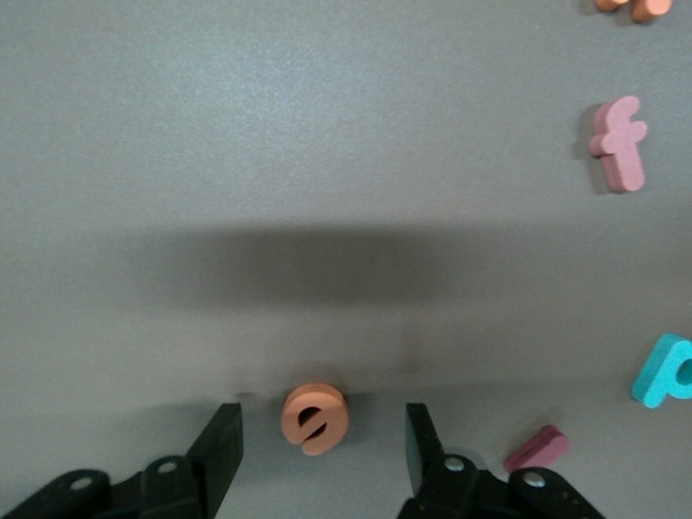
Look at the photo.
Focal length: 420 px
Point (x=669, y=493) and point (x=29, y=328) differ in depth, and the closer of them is point (x=29, y=328).
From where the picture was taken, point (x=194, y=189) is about 14cm away.
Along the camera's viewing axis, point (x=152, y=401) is 16cm out.
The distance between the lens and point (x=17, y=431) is 15cm.
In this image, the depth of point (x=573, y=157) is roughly 15cm.
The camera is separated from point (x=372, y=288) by 16cm.
